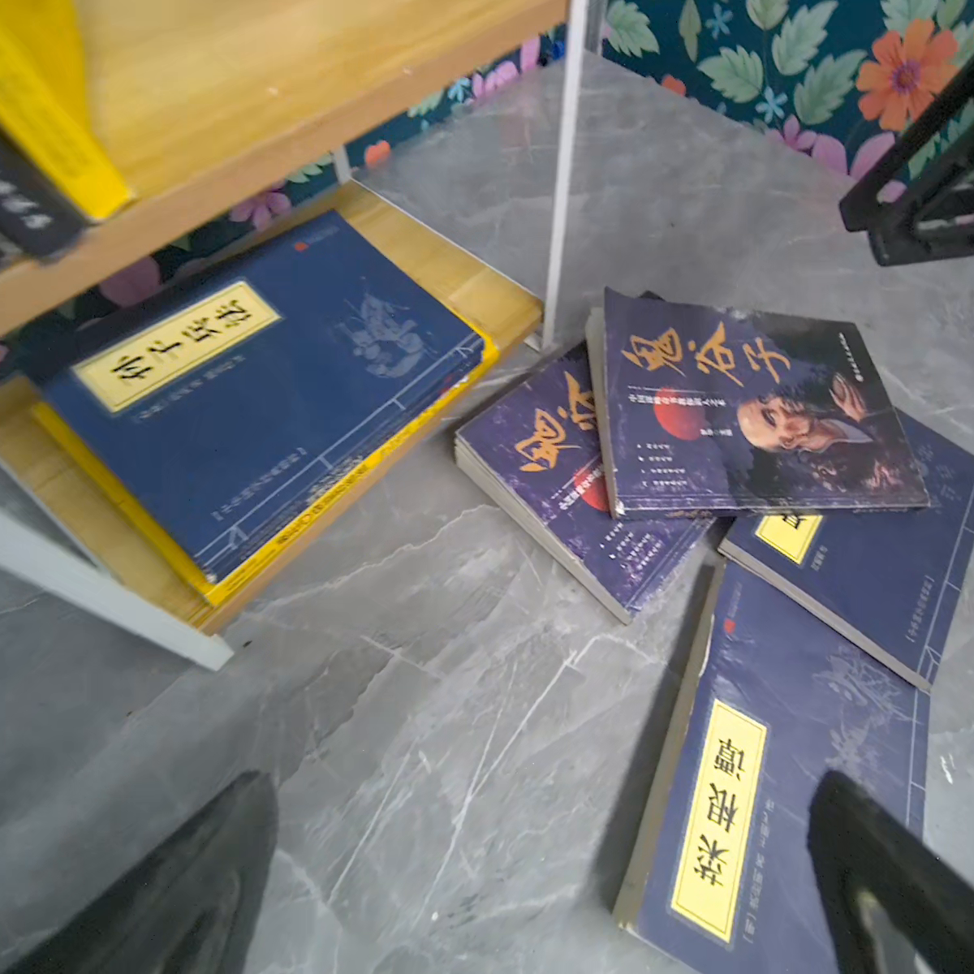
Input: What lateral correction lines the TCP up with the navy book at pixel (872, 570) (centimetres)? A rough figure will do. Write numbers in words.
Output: Right: twenty centimetres.
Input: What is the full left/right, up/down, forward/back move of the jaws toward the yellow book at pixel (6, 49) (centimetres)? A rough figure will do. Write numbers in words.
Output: Left: ten centimetres, up: eleven centimetres, forward: seven centimetres.
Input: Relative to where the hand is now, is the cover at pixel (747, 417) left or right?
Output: Right.
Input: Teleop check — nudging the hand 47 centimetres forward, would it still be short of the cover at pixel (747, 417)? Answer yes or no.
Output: No.
